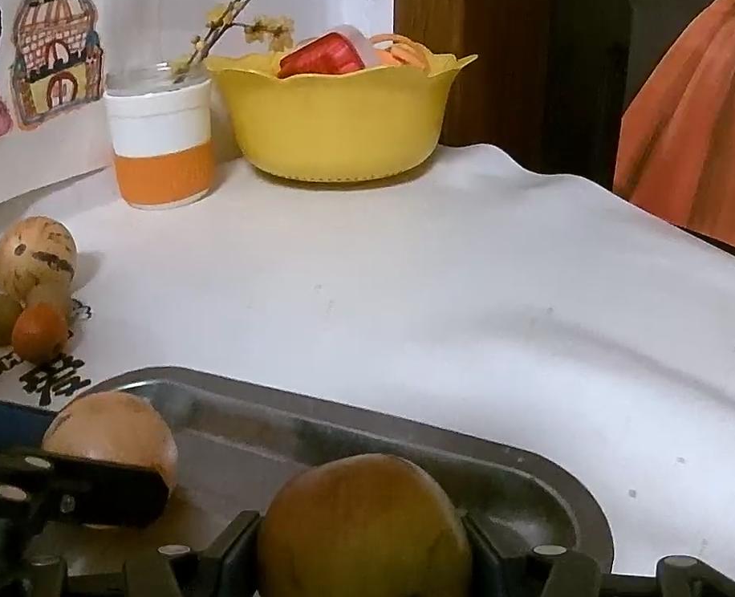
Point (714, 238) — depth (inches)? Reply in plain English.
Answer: Relative to the camera, point (714, 238) sits at a depth of 25.8 in.
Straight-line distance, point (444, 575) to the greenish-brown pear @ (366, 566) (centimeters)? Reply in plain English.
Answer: The distance of point (444, 575) from the greenish-brown pear @ (366, 566) is about 1.6 cm.
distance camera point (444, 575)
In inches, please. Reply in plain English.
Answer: Point (444, 575) has a depth from the camera of 4.1 in.
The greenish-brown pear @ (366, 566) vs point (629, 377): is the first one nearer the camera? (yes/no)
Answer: Yes.
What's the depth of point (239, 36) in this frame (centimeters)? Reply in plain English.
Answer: Relative to the camera, point (239, 36) sits at a depth of 51.4 cm.
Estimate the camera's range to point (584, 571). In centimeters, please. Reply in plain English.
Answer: The estimated depth of point (584, 571) from the camera is 8.4 cm.
